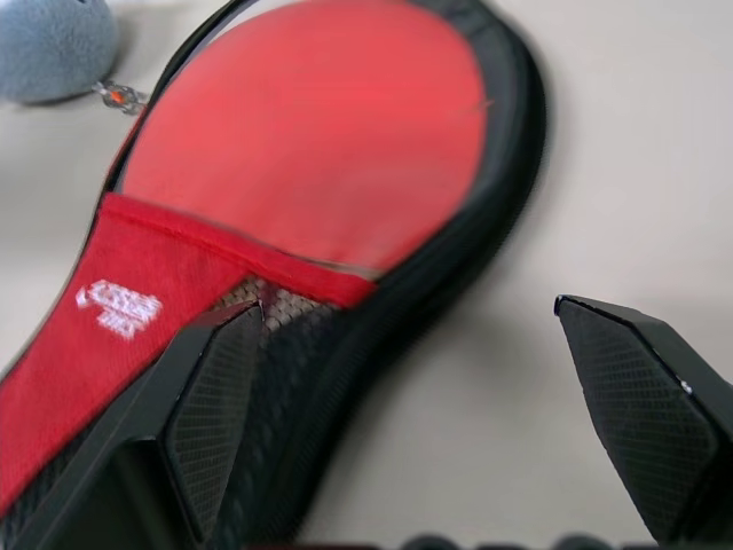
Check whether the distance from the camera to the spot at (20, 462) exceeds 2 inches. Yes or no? Yes
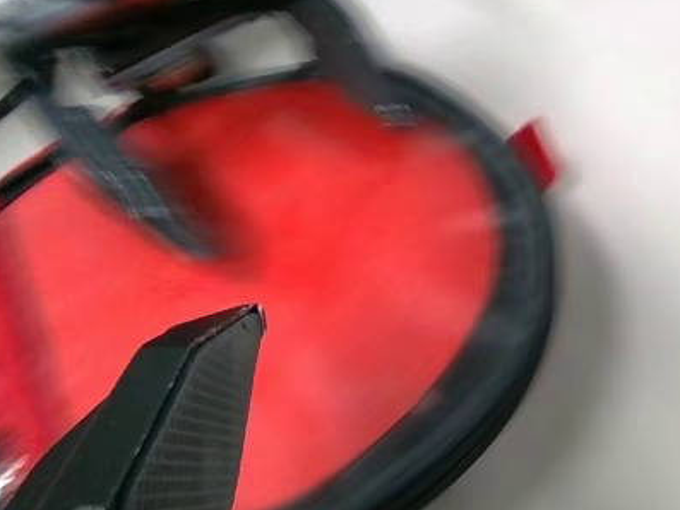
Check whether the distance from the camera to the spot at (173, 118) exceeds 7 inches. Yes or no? Yes
